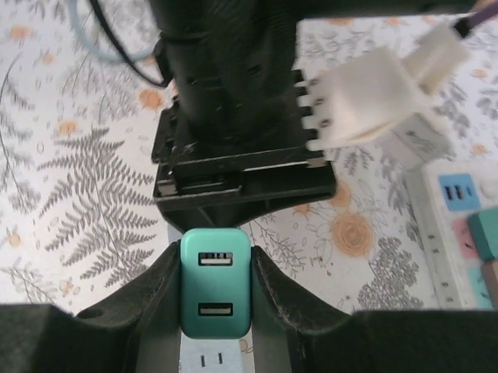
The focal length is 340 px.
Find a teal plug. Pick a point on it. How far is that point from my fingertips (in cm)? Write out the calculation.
Where the fingertips would meet: pixel (217, 252), depth: about 14.9 cm
Teal plug: pixel (215, 253), depth: about 12.7 cm
Ahead = object depth - fingertip depth = 12.7 - 14.9 = -2.2 cm
Right of the fingertips: about -0.1 cm
Down from the fingertips: about -0.2 cm
Straight-line distance = sqrt(ahead^2 + right^2 + down^2) = sqrt((-2.2)^2 + (-0.1)^2 + (-0.2)^2) = 2.2 cm
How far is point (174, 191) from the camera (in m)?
0.187
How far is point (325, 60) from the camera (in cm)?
37.0
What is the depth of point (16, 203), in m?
0.288
